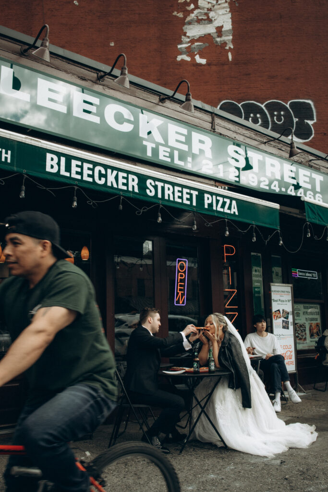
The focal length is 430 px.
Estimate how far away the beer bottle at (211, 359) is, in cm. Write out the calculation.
Edge pixels: (209, 347), (213, 372)
True span ≈ 28.7 cm
Span in pixels = √((213 - 209)² + (372 - 347)²) = 25 px
Distance from the camera = focal length × true span / span in pixels = 430 × 28.7 / 25 = 493.6 cm
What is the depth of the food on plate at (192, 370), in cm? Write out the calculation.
Edge pixels: (185, 370), (208, 370)
True span ≈ 26.9 cm
Span in pixels = 208 - 185 = 23 px
Distance from the camera = focal length × true span / span in pixels = 430 × 26.9 / 23 = 502.9 cm
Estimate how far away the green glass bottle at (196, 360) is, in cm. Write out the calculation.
Edge pixels: (196, 351), (196, 372)
True span ≈ 25.0 cm
Span in pixels = 372 - 351 = 21 px
Distance from the camera = focal length × true span / span in pixels = 430 × 25.0 / 21 = 511.9 cm
